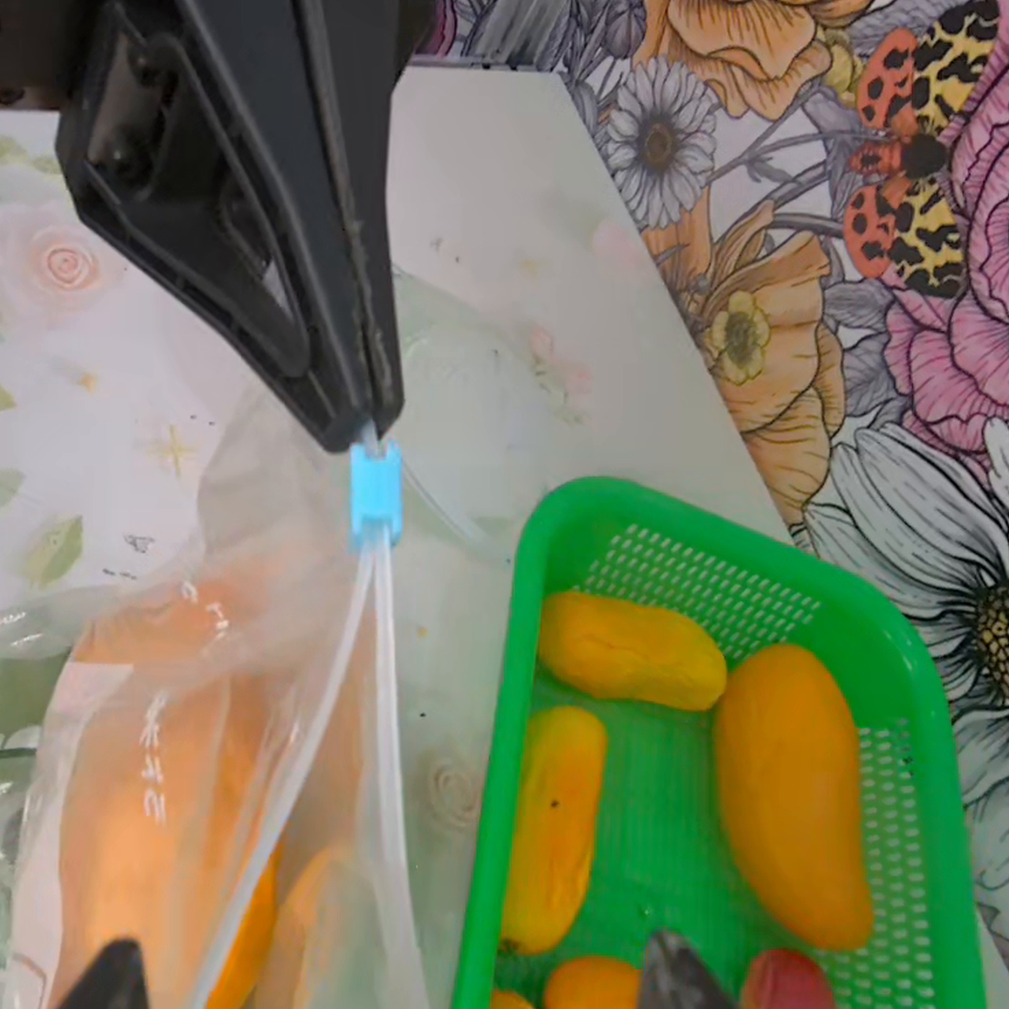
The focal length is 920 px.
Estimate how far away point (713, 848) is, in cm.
53.5
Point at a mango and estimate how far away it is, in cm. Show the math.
Pixel: (786, 738)
Edges: (719, 804), (859, 793)
Apparent size = √((859 - 719)² + (804 - 793)²) = 140 px
True size ≈ 7.4 cm
Distance from the camera = focal length · true size / apparent size = 920 · 7.4 / 140 = 48.6 cm
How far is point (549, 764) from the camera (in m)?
0.473
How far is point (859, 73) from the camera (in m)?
0.597
